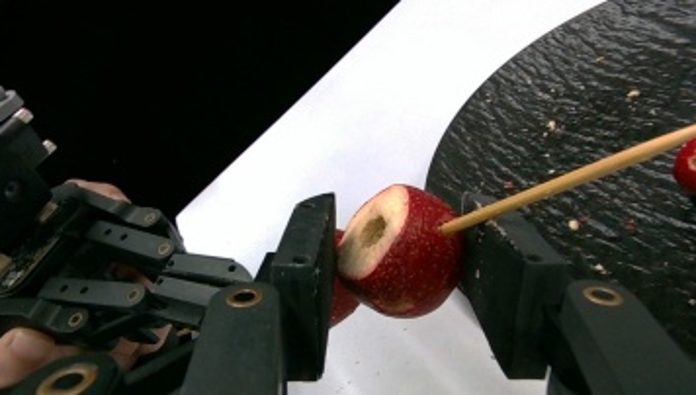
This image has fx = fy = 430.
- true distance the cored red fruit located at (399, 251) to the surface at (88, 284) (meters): 0.15
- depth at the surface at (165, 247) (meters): 0.18
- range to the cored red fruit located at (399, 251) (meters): 0.09
